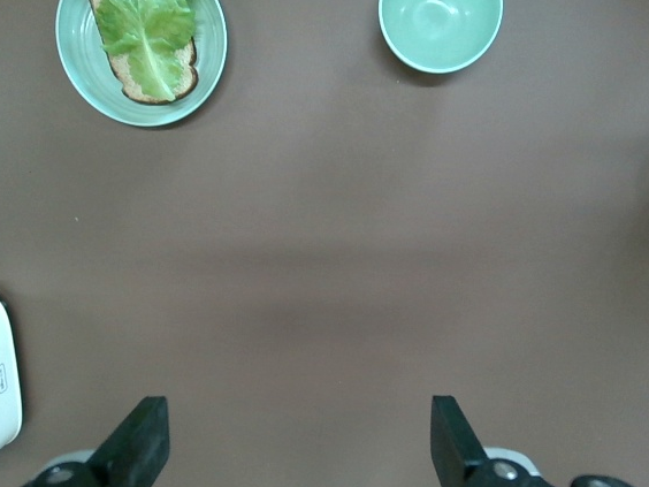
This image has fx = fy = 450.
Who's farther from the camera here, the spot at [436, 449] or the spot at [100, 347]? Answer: the spot at [100, 347]
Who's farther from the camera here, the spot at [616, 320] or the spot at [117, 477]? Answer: the spot at [616, 320]
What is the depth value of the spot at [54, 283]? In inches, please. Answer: Approximately 23.5 inches.
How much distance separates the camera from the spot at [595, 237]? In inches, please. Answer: It's 22.4 inches away.
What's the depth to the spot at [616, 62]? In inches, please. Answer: The depth is 20.8 inches.
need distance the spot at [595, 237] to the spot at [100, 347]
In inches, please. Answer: ~26.6 inches
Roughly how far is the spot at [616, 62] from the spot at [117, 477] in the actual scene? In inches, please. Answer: I get 25.3 inches.
